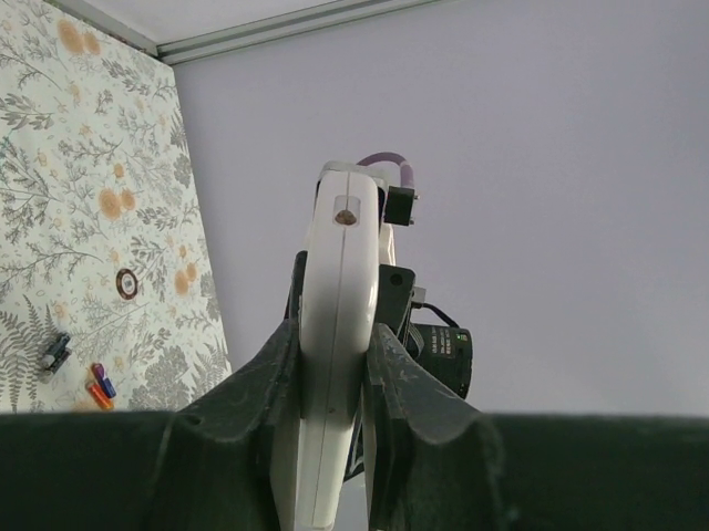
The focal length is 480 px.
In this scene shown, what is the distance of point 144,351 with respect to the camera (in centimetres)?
62.0

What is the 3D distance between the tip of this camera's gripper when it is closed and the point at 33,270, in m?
0.45

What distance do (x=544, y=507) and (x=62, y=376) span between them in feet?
1.82

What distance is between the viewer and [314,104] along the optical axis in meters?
0.81

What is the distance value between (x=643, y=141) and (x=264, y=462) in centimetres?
84.1

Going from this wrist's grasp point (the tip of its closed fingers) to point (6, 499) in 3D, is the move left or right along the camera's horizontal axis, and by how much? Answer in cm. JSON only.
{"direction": "left", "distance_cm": 1.8}

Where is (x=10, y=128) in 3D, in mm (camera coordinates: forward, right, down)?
(459, -339, -135)

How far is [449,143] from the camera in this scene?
2.588 feet

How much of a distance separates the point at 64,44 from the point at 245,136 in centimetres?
32.0

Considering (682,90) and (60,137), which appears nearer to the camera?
(60,137)

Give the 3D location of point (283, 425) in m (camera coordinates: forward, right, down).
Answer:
(0.090, -0.014, 0.030)

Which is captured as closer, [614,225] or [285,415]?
[285,415]

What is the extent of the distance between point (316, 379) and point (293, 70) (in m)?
0.78

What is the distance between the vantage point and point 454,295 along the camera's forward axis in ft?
2.68

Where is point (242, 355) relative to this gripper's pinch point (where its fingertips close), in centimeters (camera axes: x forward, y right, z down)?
(73.0, -20.4, 14.7)

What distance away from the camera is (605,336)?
0.79 meters

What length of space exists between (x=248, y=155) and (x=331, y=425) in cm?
77.1

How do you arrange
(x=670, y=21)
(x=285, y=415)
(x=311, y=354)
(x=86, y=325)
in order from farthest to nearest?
(x=670, y=21), (x=86, y=325), (x=311, y=354), (x=285, y=415)

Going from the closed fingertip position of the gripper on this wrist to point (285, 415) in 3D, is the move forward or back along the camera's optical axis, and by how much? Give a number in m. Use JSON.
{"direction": "back", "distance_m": 0.057}

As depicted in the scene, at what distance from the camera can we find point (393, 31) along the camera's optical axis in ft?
2.55

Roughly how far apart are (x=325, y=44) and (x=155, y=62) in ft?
0.91

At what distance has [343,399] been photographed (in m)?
0.12

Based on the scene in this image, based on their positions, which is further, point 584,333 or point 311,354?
point 584,333

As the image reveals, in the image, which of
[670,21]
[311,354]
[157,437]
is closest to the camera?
[157,437]

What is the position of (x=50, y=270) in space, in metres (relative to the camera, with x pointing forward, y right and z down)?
(0.485, -0.316, 0.005)

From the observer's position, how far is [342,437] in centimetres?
13.2

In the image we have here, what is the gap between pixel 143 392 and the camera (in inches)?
23.80
